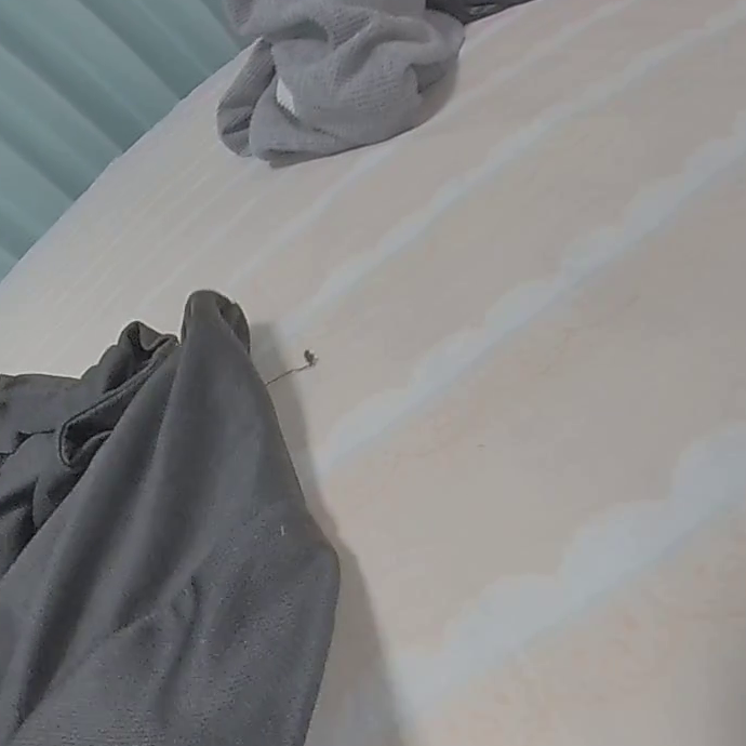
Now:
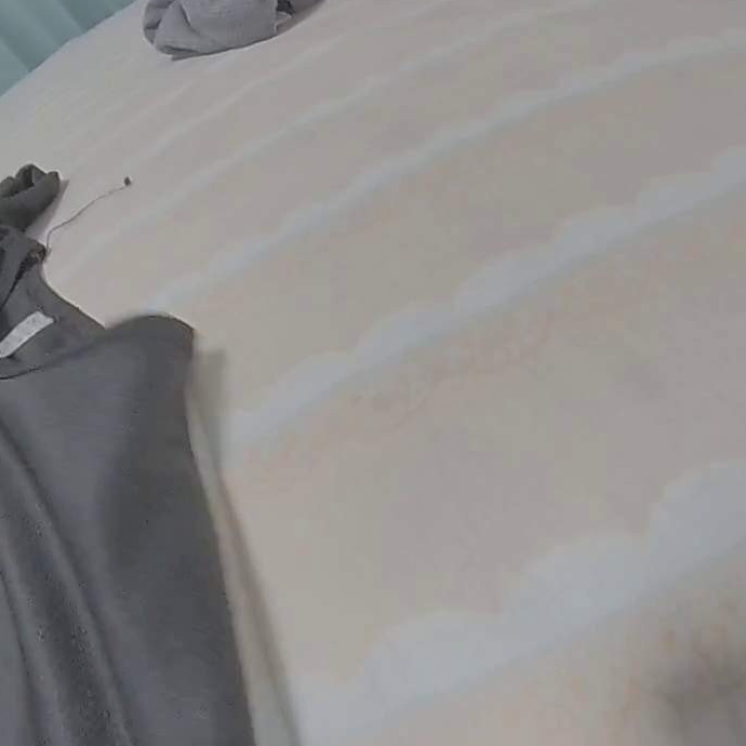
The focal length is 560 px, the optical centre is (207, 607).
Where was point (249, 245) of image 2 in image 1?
[642, 537]
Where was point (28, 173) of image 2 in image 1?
[137, 336]
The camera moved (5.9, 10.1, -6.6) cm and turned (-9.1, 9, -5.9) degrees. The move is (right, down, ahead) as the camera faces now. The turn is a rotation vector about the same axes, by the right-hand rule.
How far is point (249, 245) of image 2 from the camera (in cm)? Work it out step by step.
Match in image 1: (642, 537)
Lens distortion: too large to triangulate
Depth ≈ 16.9 cm
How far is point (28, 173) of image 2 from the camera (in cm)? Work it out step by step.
Match in image 1: (137, 336)
Lens distortion: too large to triangulate
Depth ≈ 30.3 cm
